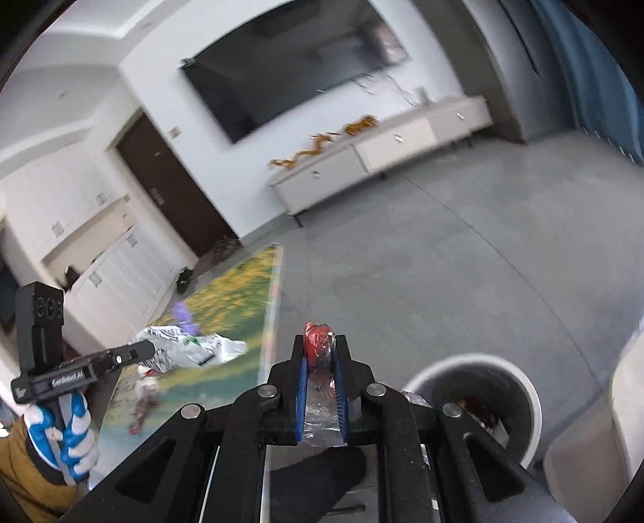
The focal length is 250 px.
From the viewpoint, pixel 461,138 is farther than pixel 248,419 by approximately 5 ft.
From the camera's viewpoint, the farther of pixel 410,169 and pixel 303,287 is pixel 410,169.
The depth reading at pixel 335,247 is 4 ft.
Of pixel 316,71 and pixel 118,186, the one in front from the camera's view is pixel 316,71.
